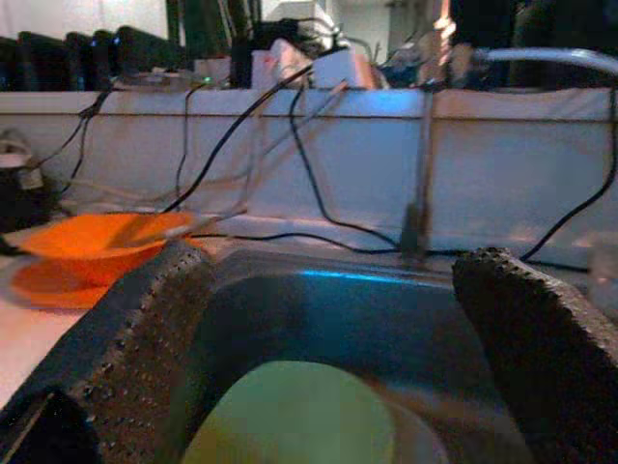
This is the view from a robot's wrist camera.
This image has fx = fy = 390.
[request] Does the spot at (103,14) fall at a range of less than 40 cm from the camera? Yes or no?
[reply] no
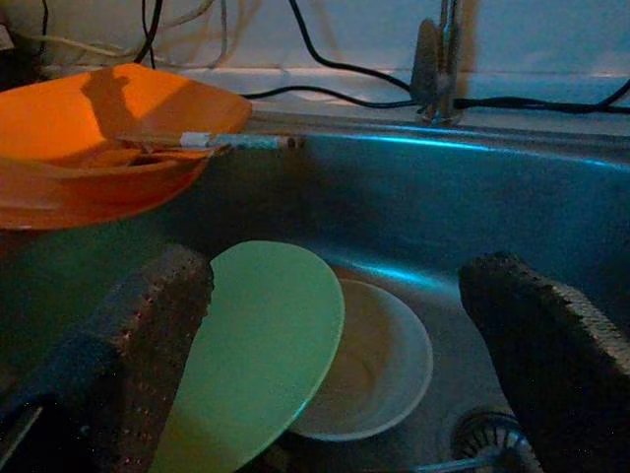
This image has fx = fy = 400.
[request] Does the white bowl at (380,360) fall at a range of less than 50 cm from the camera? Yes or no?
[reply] yes
